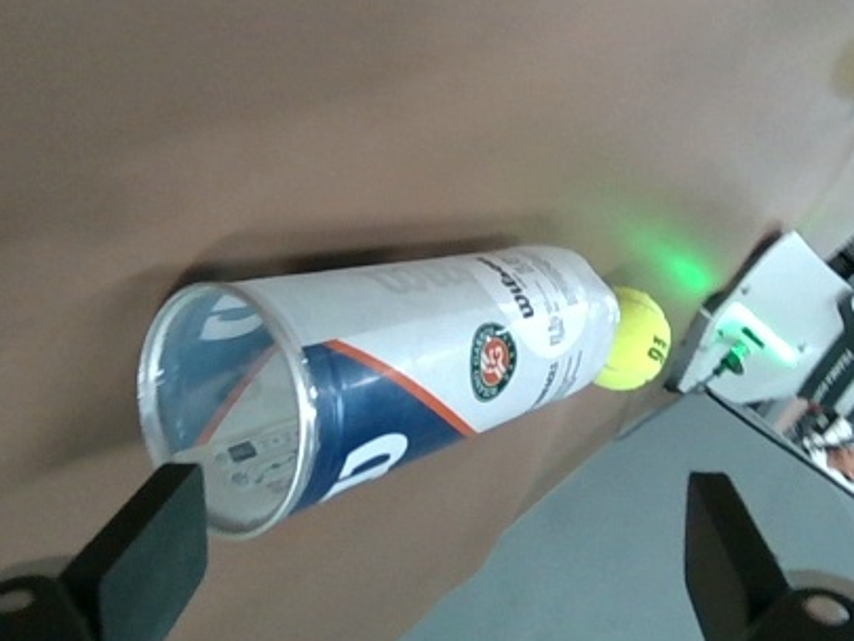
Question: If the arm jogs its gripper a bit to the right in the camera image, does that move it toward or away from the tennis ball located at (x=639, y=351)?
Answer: toward

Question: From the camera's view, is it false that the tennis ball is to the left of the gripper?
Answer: yes

